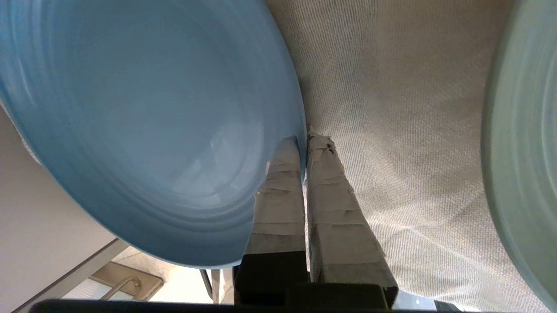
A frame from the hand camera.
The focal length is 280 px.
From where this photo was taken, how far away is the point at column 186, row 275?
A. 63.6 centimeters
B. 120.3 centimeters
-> B. 120.3 centimeters
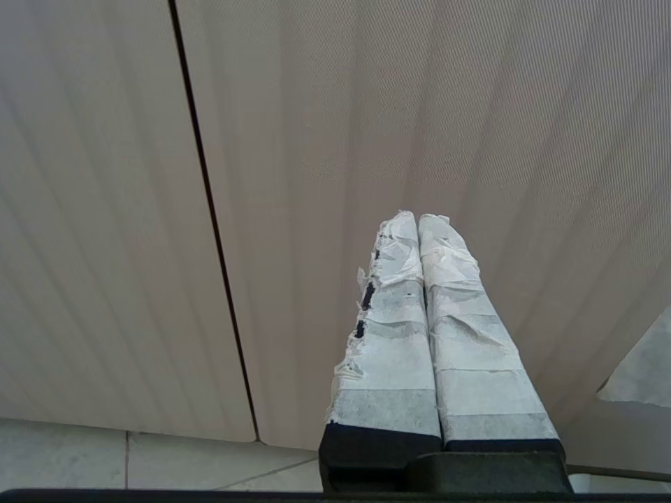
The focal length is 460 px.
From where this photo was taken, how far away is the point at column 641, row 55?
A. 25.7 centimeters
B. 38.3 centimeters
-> A. 25.7 centimeters
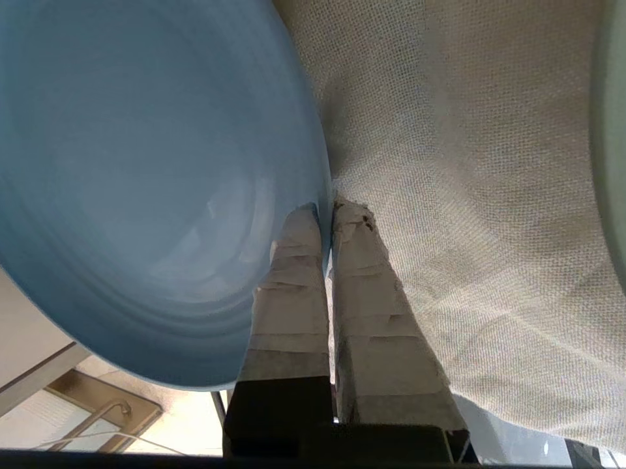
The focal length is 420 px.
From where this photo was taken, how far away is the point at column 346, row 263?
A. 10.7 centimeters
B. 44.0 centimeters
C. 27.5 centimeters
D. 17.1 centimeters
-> A. 10.7 centimeters
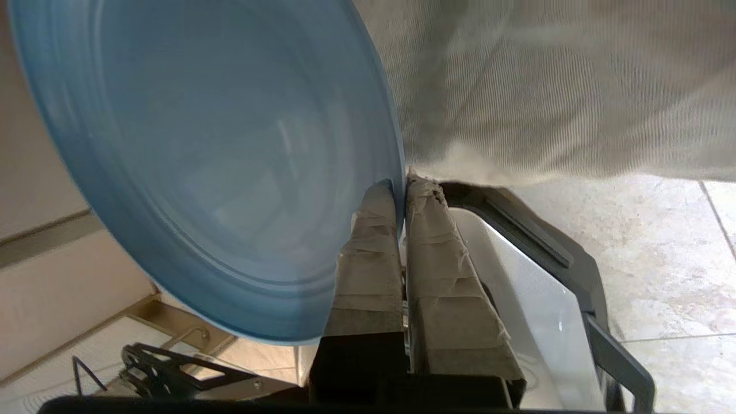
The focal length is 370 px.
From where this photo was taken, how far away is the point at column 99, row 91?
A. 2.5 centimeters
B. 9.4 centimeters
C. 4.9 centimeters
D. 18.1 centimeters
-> D. 18.1 centimeters
